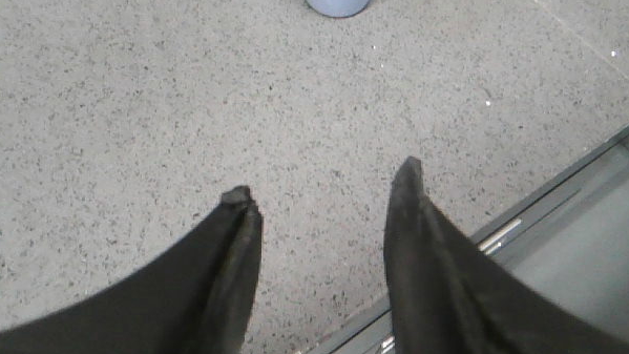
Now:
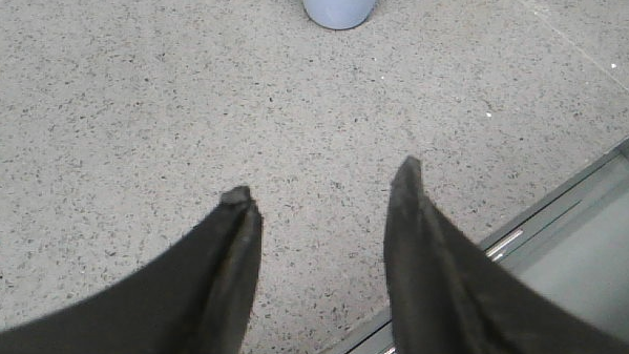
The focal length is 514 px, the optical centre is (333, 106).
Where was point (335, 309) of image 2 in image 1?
[335, 296]
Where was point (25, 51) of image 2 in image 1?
[24, 40]
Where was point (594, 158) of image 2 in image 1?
[593, 146]
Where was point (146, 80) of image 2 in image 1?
[145, 68]
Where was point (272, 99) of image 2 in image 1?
[271, 87]
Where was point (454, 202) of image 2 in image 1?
[453, 190]
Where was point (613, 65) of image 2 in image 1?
[613, 53]
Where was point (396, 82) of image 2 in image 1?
[396, 70]
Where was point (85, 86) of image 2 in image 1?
[84, 74]
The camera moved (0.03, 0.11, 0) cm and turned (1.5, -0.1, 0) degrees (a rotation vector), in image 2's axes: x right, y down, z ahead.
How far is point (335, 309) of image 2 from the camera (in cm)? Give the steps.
In image 1: (335, 296)
Lens distortion: small
Without the rotation = (335, 296) rotated by (-1.5, 0.1, 0) degrees = (336, 311)
Parallax in y = 311 − 309 = 2 px, too small to triangulate
Estimated depth ≈ 28.3 cm
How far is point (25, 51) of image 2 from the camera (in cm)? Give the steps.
In image 1: (24, 40)
Lens distortion: small
Without the rotation = (24, 40) rotated by (-1.5, 0.1, 0) degrees = (26, 54)
Parallax in y = 54 − 51 = 3 px, too small to triangulate
Estimated depth ≈ 37.9 cm
